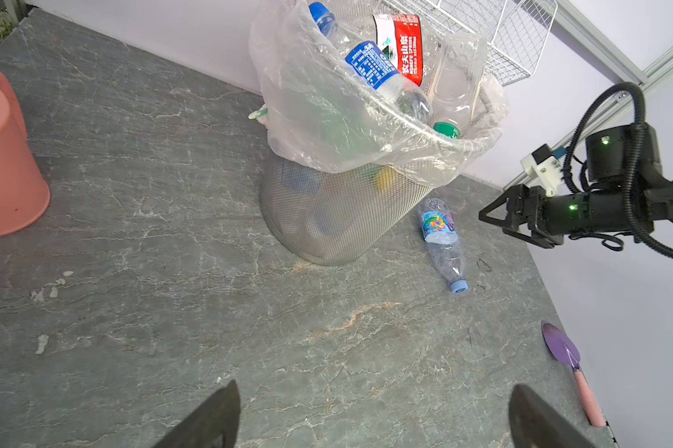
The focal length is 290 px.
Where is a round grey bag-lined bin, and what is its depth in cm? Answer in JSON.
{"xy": [328, 214], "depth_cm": 37.6}
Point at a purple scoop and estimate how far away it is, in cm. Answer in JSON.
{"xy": [561, 346], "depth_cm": 64.3}
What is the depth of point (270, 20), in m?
0.258
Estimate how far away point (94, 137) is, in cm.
39.4
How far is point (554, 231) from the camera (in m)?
0.423
